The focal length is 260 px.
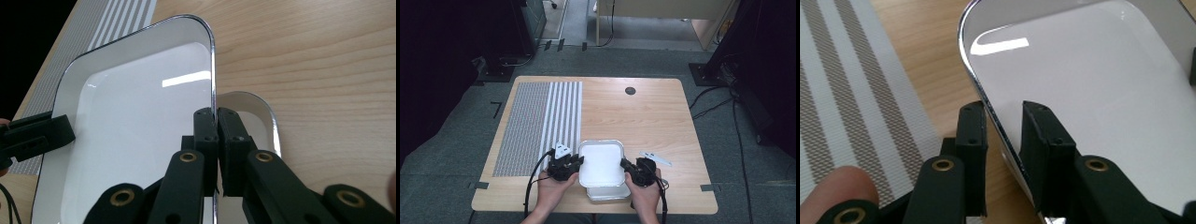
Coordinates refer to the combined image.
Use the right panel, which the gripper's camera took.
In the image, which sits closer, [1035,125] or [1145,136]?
[1035,125]

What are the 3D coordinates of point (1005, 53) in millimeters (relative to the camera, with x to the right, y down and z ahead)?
(4, -36, 161)

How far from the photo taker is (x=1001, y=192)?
0.157 meters

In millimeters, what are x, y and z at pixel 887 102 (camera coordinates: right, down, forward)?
(-71, -6, 165)

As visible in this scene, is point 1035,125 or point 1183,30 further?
point 1183,30

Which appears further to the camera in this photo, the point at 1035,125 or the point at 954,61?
the point at 954,61

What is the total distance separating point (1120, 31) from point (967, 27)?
0.107 m

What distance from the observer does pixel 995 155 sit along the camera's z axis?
168 mm

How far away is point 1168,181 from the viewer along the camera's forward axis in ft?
0.478

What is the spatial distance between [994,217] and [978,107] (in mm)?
77

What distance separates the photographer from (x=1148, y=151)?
0.498 ft

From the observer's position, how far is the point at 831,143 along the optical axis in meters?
0.143

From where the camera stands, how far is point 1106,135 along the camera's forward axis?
152 millimetres

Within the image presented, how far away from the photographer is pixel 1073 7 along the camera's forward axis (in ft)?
0.590

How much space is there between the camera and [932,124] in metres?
0.166

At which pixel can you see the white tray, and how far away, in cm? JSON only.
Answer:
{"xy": [1111, 77], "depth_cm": 17.0}

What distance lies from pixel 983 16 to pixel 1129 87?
0.329ft

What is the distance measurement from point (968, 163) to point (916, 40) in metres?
0.149
